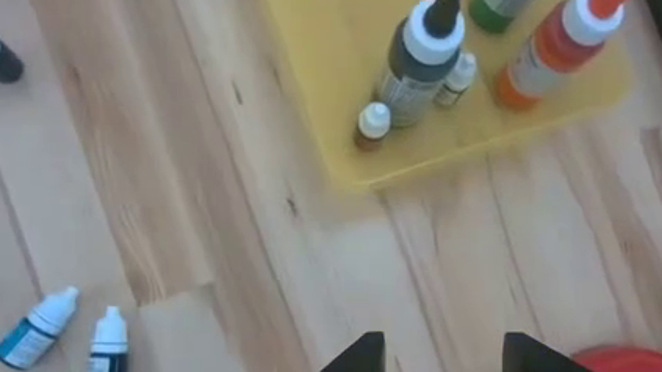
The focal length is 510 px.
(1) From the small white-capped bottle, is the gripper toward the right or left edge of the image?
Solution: Right.
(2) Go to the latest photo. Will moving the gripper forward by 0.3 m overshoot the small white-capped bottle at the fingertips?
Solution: Yes.
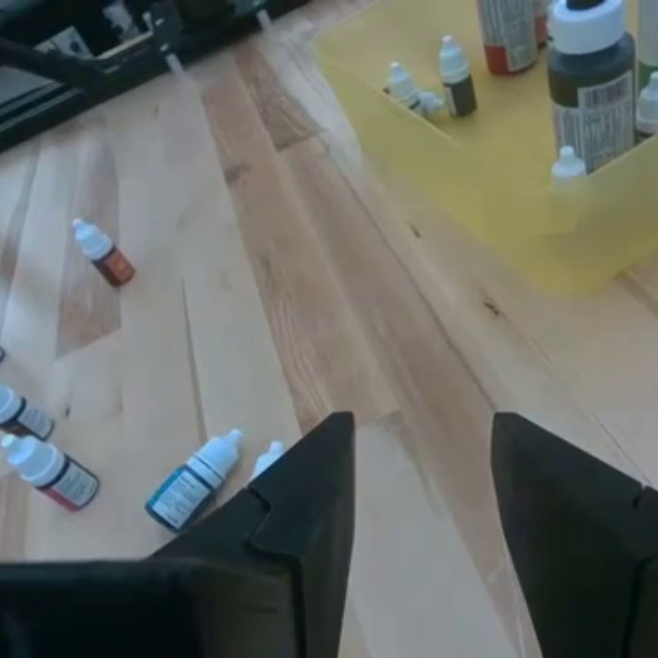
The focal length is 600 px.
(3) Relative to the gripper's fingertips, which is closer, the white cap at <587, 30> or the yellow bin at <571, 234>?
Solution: The yellow bin.
